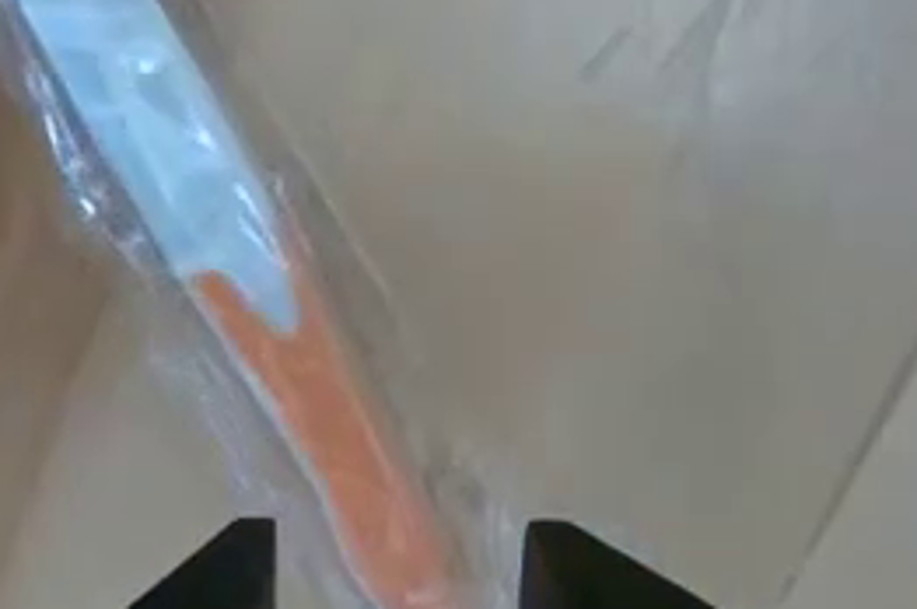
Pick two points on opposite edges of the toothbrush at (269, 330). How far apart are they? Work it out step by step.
Actual size: about 1.2 cm
Edge pixels: (233, 353), (323, 299)
Size in the image = sqrt((323 - 233)^2 + (353 - 299)^2) = 105 px
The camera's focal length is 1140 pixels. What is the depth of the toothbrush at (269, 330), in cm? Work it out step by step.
Depth = focal length * actual size / size in the image = 1140 * 1.2 / 105 = 13.0 cm
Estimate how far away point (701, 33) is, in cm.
12.4
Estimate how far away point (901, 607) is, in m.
0.148
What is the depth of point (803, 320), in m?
0.135
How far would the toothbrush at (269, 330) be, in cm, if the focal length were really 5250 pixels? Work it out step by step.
Depth = focal length * actual size / size in the image = 5250 * 1.2 / 105 = 60.0 cm
